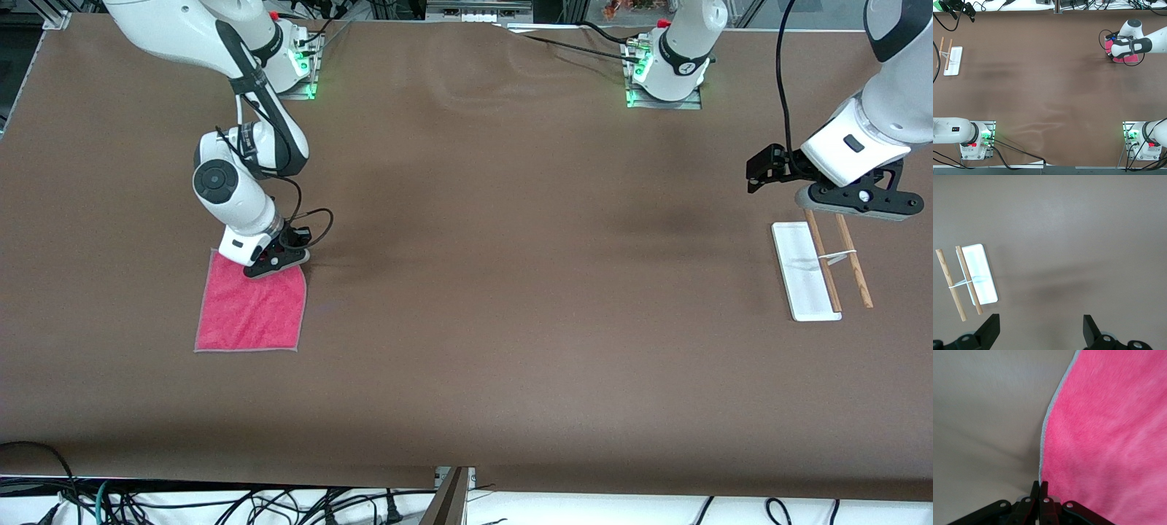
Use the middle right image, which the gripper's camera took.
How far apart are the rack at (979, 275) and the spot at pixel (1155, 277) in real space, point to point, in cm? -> They're about 68.7cm apart.
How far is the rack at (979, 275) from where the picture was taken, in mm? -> I'd say 559mm.
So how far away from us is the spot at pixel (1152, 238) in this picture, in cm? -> I'd estimate 51.4cm.
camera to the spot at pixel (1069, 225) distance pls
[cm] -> Somewhere near 51.7cm.
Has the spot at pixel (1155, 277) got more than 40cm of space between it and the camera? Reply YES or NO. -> YES
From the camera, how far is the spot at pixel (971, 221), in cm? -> It's 52.6cm away.
